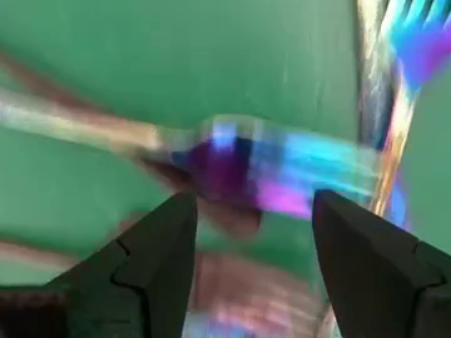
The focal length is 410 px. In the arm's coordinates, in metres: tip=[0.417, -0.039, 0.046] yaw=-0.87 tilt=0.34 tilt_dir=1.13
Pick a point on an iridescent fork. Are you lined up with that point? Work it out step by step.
Iridescent fork: at (248, 155)
Going straight down, the gripper lands at: (258, 179)
Gap right in the picture ≈ -0.003 m
Gap up in the picture ≈ 0.009 m
Picture right, in the arm's axes = (cos(yaw), sin(yaw)) = (cos(-0.87), sin(-0.87)) = (0.645, -0.764)
Picture up, in the arm's axes = (-sin(yaw), cos(yaw)) = (0.764, 0.645)
Move = gap right · picture right + gap up · picture up = -0.003 · (0.645, -0.764) + 0.009 · (0.764, 0.645) = (0.005, 0.008) m
Goal = tip + move = (0.417, -0.039) + (0.005, 0.008) = (0.422, -0.031) m
Distance to move = √(0.005² + 0.008²) = 0.009 m
Lined up (within 0.02 m)? 0.009 < 0.02, so yes
